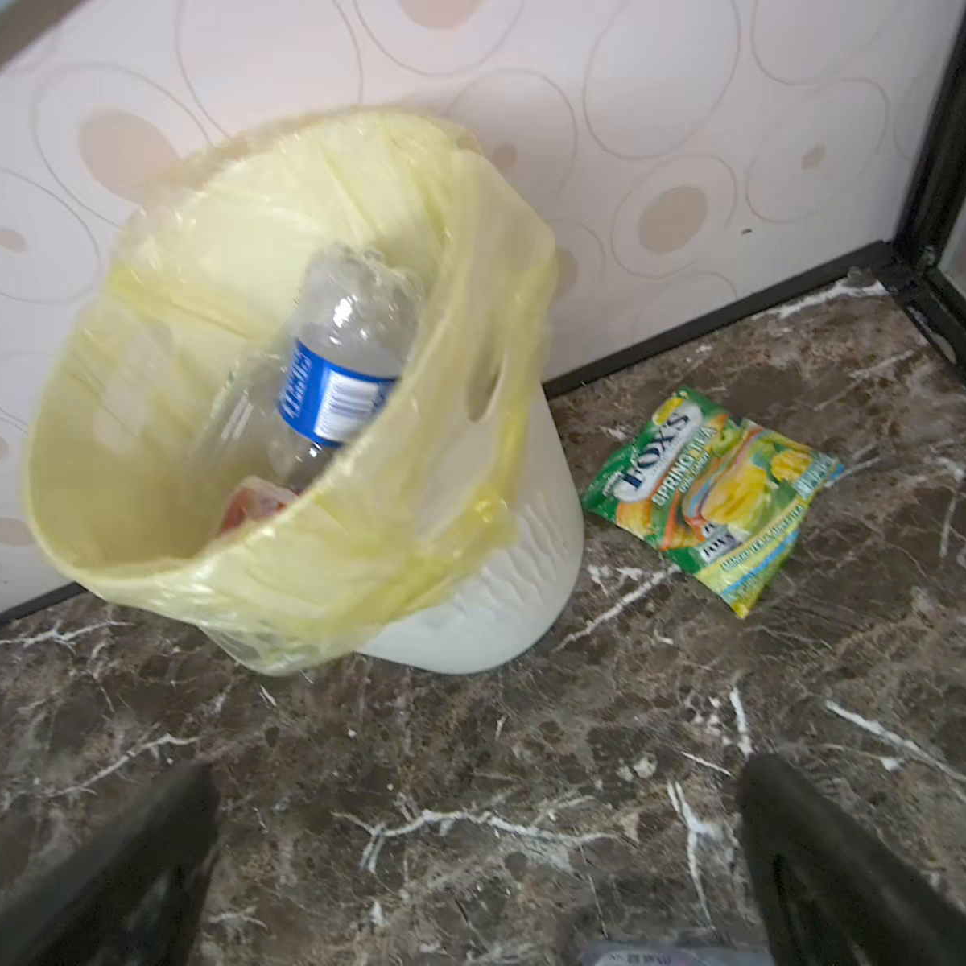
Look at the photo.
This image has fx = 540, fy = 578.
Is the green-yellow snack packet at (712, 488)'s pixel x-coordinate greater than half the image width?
Yes.

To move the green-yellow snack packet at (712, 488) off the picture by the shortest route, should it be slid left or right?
Right.

